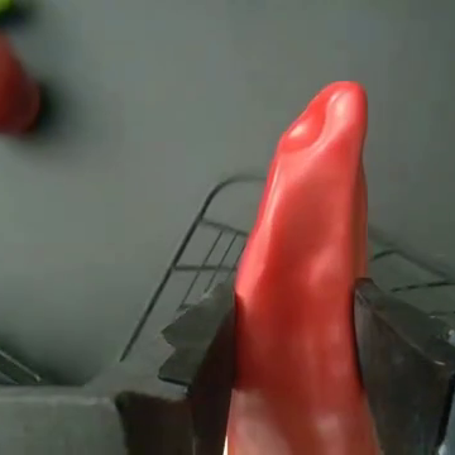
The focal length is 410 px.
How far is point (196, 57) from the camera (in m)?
0.315
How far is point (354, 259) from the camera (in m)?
0.097
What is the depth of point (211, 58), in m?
0.314
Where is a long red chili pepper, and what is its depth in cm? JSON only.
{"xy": [298, 408], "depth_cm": 9.3}
